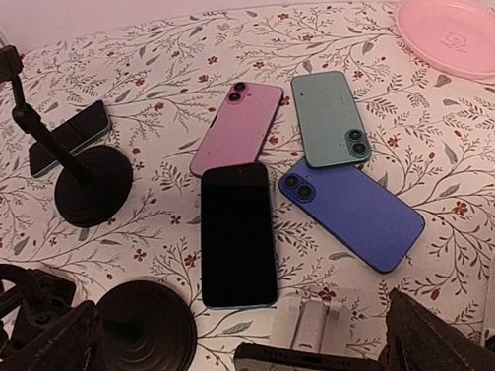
true width of the black phone located at column 235, row 225 (millimeters) = 70
the blue phone located at column 367, row 217 / the teal phone located at column 332, row 127 distance (millimeters) = 110
nearest to cam (the black phone located at column 235, row 225|the pink phone located at column 233, row 141) = black phone
